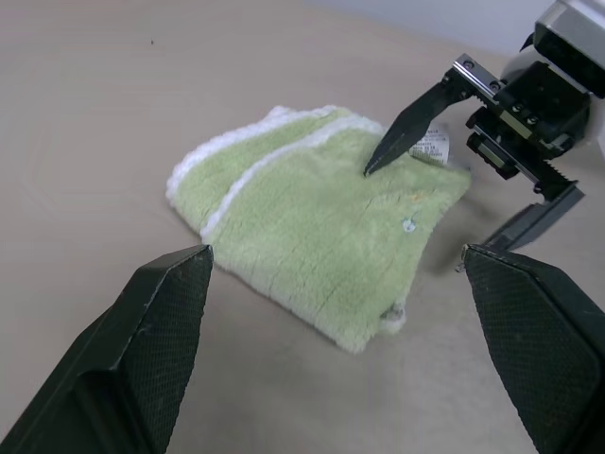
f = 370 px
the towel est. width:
13.4cm
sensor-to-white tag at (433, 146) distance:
22.7cm
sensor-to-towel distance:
17.8cm
